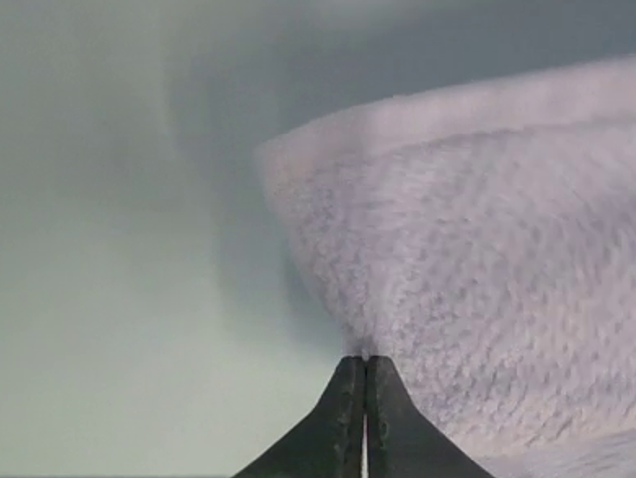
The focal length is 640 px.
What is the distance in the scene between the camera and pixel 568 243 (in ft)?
0.700

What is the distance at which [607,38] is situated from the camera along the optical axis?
0.607 feet

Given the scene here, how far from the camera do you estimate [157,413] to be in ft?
0.645

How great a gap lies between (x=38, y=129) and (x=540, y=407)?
18.9 centimetres

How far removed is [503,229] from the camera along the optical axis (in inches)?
8.07

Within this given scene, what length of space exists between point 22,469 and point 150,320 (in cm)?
6.3

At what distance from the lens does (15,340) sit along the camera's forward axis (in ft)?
0.582

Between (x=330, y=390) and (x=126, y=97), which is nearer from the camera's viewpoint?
(x=330, y=390)

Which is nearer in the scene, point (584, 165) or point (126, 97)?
point (126, 97)

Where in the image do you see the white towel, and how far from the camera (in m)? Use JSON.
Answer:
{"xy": [579, 307], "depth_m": 0.222}

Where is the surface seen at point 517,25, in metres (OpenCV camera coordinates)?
(0.055, -0.059, 0.176)

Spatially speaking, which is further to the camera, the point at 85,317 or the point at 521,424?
the point at 521,424

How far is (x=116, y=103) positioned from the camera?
160mm

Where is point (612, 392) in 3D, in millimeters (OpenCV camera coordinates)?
(115, 60, 239)

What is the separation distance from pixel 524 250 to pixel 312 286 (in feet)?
0.239

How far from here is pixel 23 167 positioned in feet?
0.527

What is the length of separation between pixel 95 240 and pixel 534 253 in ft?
0.446

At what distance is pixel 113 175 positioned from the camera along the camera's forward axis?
0.545 feet
